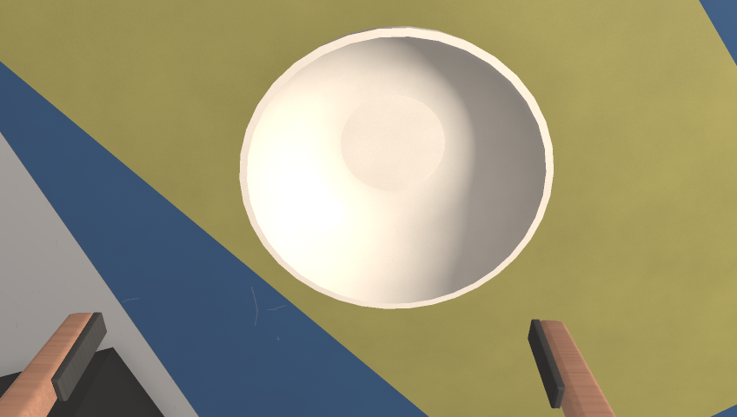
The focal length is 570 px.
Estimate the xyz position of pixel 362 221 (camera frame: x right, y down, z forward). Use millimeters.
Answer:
(-3, 7, 283)

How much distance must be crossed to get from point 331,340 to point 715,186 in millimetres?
219

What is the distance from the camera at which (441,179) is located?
0.277 meters

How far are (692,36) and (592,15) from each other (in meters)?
0.046

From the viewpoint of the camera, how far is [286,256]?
0.253 metres

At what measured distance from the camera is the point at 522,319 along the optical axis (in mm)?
326

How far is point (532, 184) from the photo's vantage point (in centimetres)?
24.2

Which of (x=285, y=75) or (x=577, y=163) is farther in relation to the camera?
(x=577, y=163)

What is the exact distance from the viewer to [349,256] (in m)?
0.276

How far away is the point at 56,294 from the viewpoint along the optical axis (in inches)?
51.15

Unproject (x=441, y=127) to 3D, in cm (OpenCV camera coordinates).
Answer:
(3.4, -3.8, 26.4)

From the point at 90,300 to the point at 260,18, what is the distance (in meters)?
1.247

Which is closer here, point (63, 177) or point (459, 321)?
point (63, 177)

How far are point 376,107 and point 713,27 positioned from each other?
0.148 meters

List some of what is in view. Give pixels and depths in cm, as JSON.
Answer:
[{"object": "bowl", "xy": [396, 168], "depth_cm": 27.5}]

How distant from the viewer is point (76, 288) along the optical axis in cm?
129.0

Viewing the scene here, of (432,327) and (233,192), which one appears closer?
(233,192)

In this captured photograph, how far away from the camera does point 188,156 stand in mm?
277
